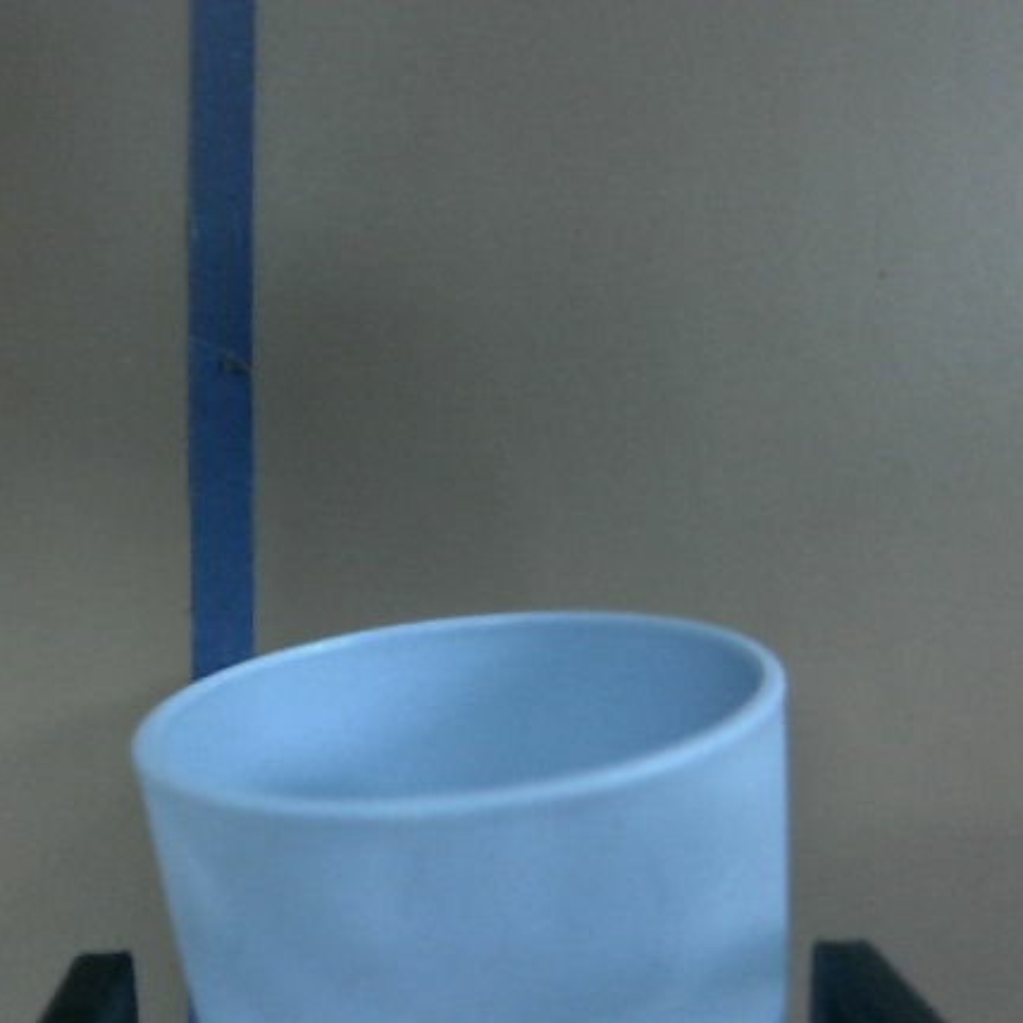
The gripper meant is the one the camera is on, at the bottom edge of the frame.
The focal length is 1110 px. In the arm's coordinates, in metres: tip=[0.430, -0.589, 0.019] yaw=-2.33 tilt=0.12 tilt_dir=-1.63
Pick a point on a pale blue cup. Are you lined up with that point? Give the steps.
Pale blue cup: at (478, 883)
Going straight down, the gripper lands at: (466, 973)
Offset right in the picture ≈ -0.002 m
Offset up in the picture ≈ 0.021 m
Picture right, in the arm's axes = (cos(yaw), sin(yaw)) = (cos(-2.33), sin(-2.33)) = (-0.688, -0.725)
Picture up, in the arm's axes = (-sin(yaw), cos(yaw)) = (0.725, -0.688)
Move = offset right × picture right + offset up × picture up = -0.002 × (-0.688, -0.725) + 0.021 × (0.725, -0.688) = (0.017, -0.013) m
Goal = tip + move = (0.430, -0.589) + (0.017, -0.013) = (0.447, -0.602) m
Length of the move = √(0.017² + (-0.013)²) = 0.021 m
Lined up (within 0.02 m)? 0.021 ≥ 0.02, so no
